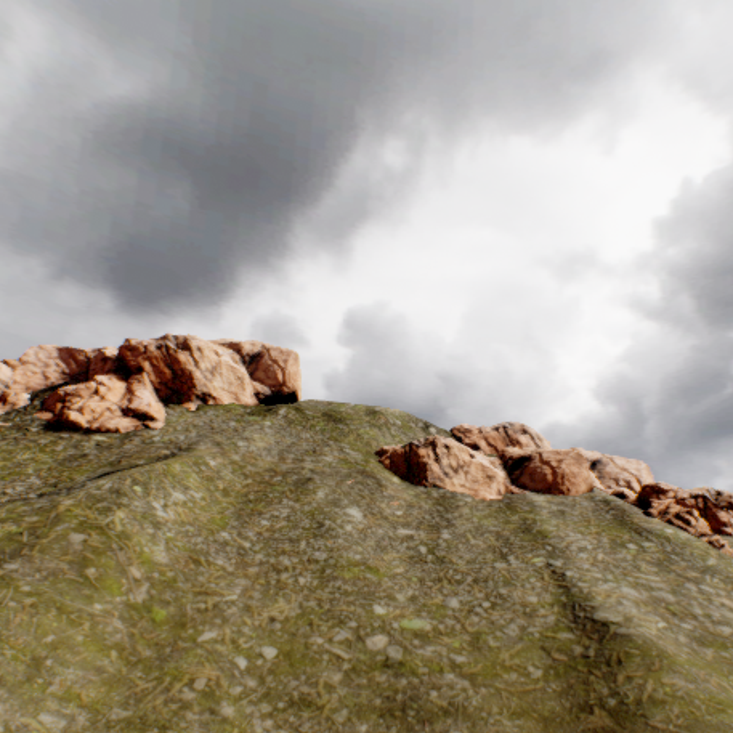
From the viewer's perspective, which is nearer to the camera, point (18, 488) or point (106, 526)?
point (106, 526)

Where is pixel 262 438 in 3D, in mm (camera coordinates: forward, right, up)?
(64854, -12617, -9546)

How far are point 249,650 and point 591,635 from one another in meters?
18.1

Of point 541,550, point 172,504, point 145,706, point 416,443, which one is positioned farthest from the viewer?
point 416,443

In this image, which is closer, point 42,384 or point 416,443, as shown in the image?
point 416,443

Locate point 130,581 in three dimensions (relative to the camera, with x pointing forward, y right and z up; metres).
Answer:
(29.68, -13.34, -12.55)

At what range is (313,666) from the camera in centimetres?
2462

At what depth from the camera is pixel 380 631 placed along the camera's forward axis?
2747cm

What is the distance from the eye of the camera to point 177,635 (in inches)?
1044

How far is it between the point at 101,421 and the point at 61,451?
294 inches

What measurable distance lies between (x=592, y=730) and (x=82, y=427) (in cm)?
6336

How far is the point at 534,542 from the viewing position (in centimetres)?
3861

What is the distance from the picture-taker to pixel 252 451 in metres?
59.8

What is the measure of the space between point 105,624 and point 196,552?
9.23 meters

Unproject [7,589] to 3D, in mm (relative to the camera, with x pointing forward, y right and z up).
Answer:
(26216, -17570, -11259)

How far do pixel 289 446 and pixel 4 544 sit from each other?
116 ft

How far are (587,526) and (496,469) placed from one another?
51.8ft

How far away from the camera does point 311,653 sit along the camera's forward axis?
1010 inches

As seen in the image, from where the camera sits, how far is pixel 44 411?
68.3 metres

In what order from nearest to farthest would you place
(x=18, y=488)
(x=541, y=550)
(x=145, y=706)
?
1. (x=145, y=706)
2. (x=541, y=550)
3. (x=18, y=488)

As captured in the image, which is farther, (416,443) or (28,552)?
(416,443)

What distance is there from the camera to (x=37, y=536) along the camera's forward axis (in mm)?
31282

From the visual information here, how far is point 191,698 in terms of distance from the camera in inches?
871
